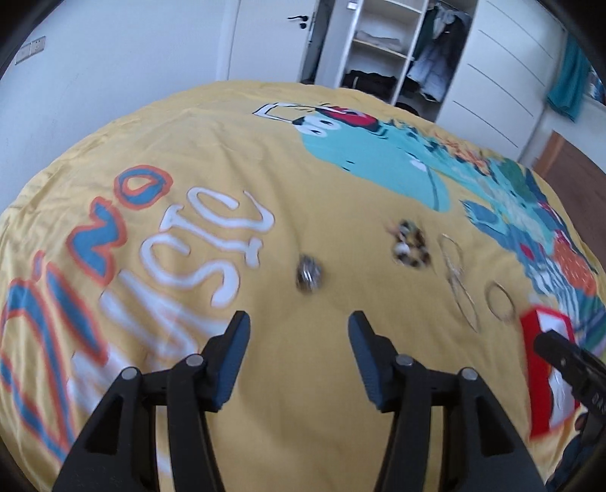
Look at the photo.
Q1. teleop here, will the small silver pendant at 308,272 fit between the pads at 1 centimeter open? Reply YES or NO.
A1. NO

